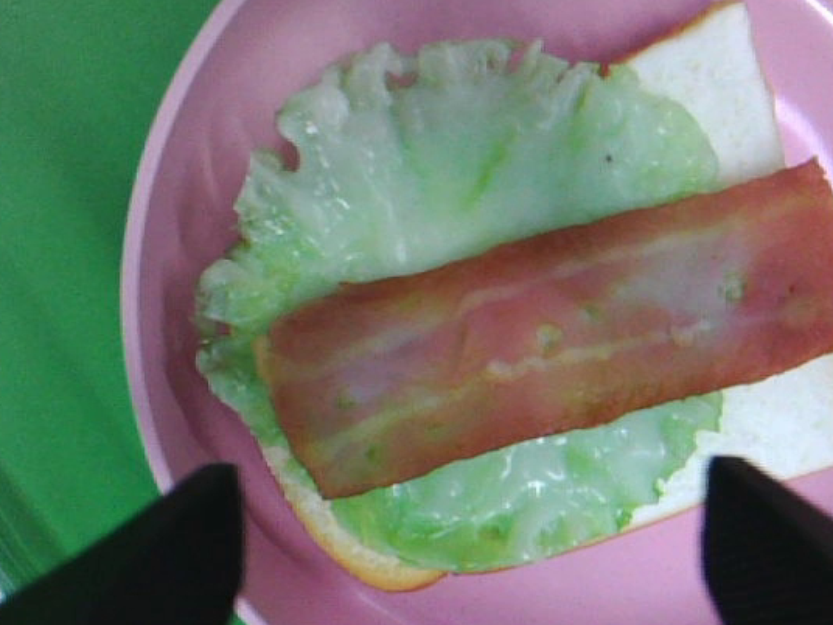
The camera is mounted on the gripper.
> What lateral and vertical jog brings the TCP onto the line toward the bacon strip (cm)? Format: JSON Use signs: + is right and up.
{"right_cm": 2.5, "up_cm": 1.3}
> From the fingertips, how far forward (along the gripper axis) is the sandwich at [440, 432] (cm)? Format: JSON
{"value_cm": 4.0}
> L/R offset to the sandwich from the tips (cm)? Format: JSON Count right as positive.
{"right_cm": -0.6}
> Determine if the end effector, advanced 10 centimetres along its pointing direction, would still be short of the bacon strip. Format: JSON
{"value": false}
